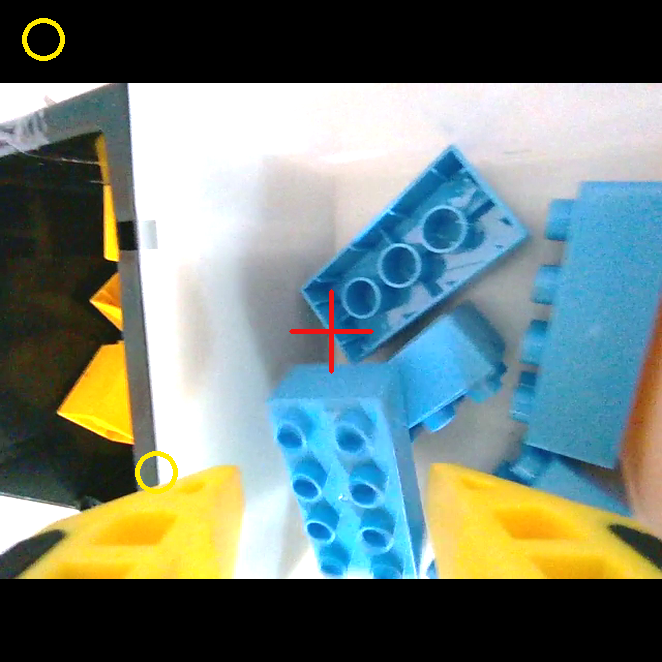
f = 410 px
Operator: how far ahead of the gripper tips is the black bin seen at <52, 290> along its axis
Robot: about 10.5 centimeters
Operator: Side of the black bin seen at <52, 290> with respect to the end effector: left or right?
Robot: left
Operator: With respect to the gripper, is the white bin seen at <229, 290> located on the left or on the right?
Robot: left
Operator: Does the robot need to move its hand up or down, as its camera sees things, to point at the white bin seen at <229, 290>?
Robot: up
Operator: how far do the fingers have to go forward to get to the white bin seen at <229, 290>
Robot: about 3.5 centimeters
